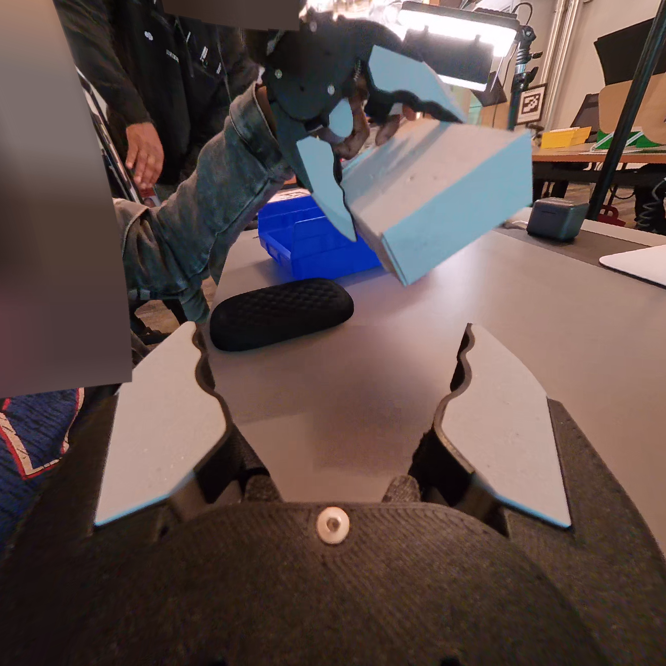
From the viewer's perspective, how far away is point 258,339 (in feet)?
1.05

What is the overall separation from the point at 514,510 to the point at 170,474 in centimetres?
7.3

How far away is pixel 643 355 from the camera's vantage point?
0.830 ft

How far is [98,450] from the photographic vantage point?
6.6 cm

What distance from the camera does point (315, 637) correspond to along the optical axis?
38 millimetres

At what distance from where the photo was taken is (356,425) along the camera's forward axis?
0.729 feet

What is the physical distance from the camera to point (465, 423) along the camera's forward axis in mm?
74

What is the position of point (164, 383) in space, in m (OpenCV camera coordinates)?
(-0.051, 0.015, 0.085)

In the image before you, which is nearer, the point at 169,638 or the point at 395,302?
the point at 169,638

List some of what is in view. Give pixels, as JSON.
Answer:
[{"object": "grey bench", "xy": [468, 317]}]

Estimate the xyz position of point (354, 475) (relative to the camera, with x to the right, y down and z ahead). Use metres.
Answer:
(0.014, 0.096, 0.189)

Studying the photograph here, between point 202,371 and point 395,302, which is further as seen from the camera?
point 395,302

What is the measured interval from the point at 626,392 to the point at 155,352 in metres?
0.32

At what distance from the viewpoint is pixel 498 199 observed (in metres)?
0.18

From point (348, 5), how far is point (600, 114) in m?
5.35

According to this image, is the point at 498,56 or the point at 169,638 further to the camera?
the point at 498,56

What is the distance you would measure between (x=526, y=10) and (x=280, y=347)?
666.9 centimetres

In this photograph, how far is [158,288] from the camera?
37.0cm
